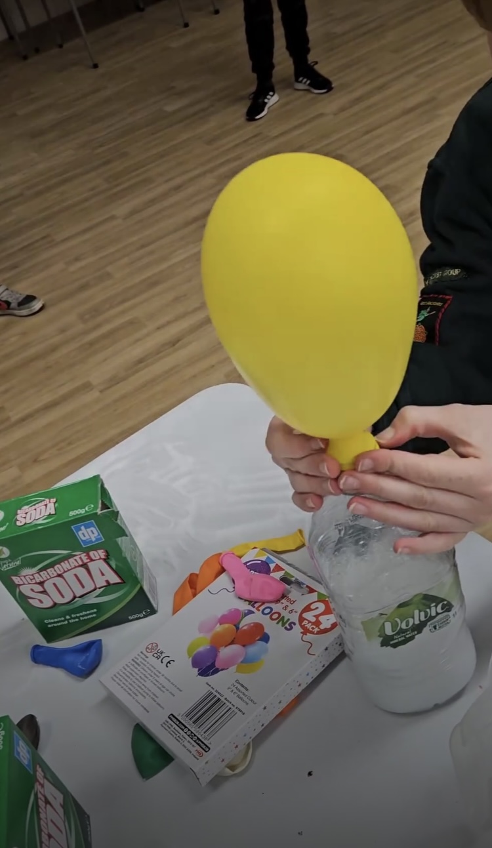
checking depth order, the blue balloon at column 70, row 657 or the plastic water bottle at column 393, row 610 nearer the camera? -> plastic water bottle
checking depth order, the green balloon at column 148, row 754 or point column 468, row 241 nearer the camera? -> green balloon at column 148, row 754
checking depth order, point column 82, row 585 or point column 238, row 195 nearer the camera? -> point column 238, row 195
